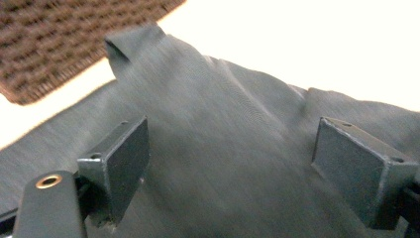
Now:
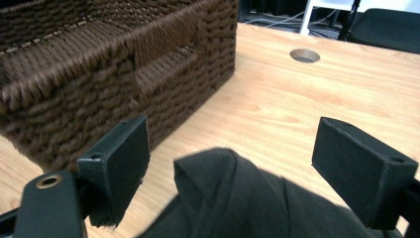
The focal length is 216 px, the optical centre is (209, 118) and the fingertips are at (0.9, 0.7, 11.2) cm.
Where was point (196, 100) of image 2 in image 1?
[143, 17]
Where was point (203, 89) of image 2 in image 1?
[150, 6]
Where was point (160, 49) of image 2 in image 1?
out of view
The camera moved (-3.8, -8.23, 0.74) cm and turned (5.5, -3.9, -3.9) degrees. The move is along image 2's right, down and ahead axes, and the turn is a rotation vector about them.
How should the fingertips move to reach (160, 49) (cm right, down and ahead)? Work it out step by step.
Same point in image 1: out of view, so can't triangulate
Depth ≈ 18.0 cm
Right of the camera = (x − centre x) × depth ÷ focal length = (160 − 209) × 18.0 ÷ 216 = -4.1 cm
Down from the camera = (y − centre y) × depth ÷ focal length = (49 − 118) × 18.0 ÷ 216 = -5.8 cm
From the fingertips = (right, down, depth) − fingertips = (-4.1, -5.8, 18.0) − (0.9, 0.7, 11.2) = (-5.0, -6.5, 6.8) cm
Would closing now pinch that exact spot? no
